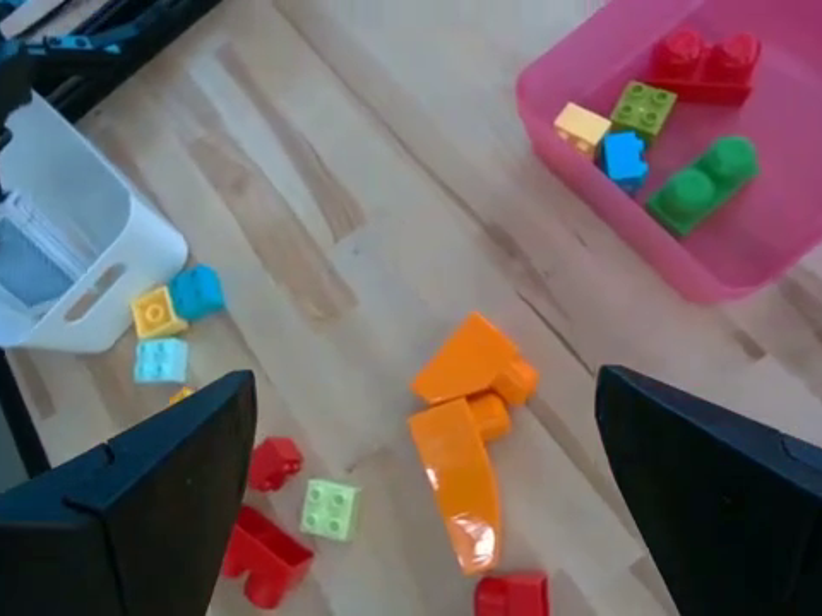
What is the depth gap between the gripper fingertips and the glossy orange brick seen at (478, 365), along the approach direction only?
A: 210 millimeters
B: 674 millimeters
C: 376 millimeters
-> A: 210 millimeters
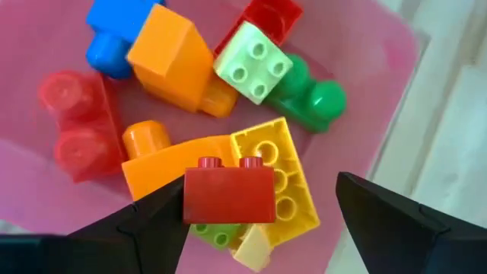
What is the depth gap between the gripper fingertips and the pink rectangular tray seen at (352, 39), along the approach direction only?
A: 220 millimeters
B: 138 millimeters
C: 351 millimeters
-> B: 138 millimeters
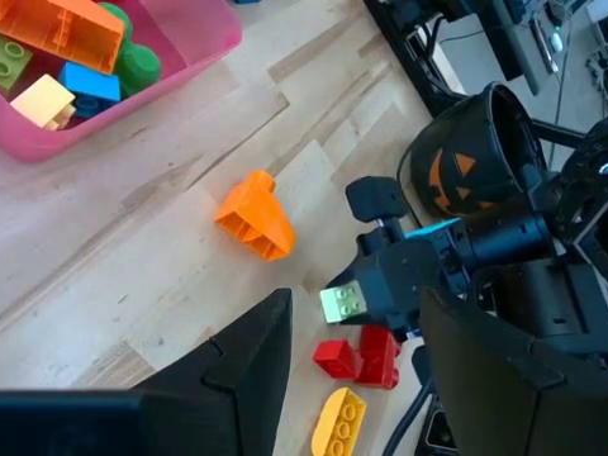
What is the depth gap between the gripper fingertips and the black round bucket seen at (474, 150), along the approach direction only?
A: 394 millimeters
B: 634 millimeters
C: 245 millimeters
-> A: 394 millimeters
